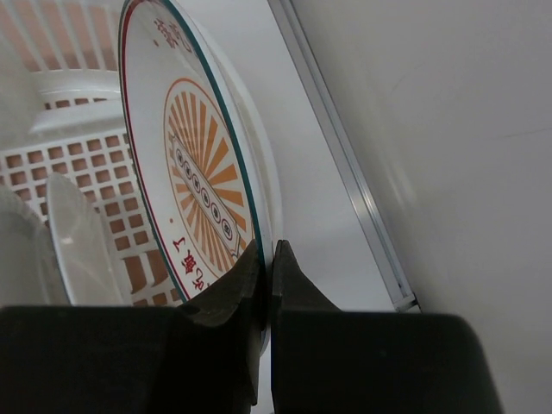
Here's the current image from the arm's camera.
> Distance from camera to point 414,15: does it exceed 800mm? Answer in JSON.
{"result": false}
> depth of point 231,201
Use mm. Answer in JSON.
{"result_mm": 166}
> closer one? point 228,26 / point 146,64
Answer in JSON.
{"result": "point 146,64"}
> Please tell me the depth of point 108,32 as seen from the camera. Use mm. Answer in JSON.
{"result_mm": 369}
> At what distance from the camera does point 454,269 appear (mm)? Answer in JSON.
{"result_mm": 483}
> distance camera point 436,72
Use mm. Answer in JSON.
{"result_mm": 414}
